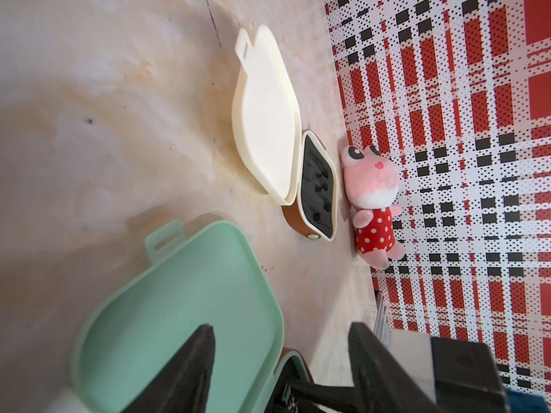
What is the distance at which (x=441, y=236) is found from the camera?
502 millimetres

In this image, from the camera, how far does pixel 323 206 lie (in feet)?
0.992

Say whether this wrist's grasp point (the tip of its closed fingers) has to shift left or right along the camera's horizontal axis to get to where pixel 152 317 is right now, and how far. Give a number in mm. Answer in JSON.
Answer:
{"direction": "left", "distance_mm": 61}

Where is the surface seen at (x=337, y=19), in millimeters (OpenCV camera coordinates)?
(134, -376, 491)

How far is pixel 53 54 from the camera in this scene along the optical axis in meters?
0.093

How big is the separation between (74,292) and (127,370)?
0.130ft

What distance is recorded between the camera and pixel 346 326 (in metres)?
0.349

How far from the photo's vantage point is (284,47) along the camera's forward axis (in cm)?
27.1

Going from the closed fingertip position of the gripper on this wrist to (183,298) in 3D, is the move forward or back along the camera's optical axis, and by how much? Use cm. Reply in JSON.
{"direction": "forward", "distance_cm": 3.3}

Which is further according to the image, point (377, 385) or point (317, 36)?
point (317, 36)

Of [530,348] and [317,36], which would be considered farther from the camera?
[530,348]

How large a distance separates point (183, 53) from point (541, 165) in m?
0.582

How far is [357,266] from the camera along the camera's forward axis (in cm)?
43.7

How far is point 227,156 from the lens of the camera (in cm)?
17.0

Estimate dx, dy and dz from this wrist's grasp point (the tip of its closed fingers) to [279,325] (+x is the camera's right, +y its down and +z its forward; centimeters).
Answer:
(0.2, 4.5, 10.2)

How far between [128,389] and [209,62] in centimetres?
18.2

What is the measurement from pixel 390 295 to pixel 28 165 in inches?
26.65

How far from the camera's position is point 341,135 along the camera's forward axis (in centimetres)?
43.2

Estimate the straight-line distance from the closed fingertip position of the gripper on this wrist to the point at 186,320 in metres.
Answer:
0.061

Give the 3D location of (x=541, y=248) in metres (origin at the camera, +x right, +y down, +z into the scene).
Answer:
(0.500, 0.074, 0.424)

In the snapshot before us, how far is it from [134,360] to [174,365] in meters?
0.051

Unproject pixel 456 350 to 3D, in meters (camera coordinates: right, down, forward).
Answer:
(0.091, 0.068, 0.115)

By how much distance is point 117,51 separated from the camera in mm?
113

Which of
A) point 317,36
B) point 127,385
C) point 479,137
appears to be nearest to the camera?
point 127,385

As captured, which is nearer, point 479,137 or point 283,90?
point 283,90

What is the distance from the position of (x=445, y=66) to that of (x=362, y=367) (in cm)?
54.0

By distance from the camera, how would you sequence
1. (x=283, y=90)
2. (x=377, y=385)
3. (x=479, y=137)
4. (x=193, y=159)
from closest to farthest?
(x=377, y=385)
(x=193, y=159)
(x=283, y=90)
(x=479, y=137)
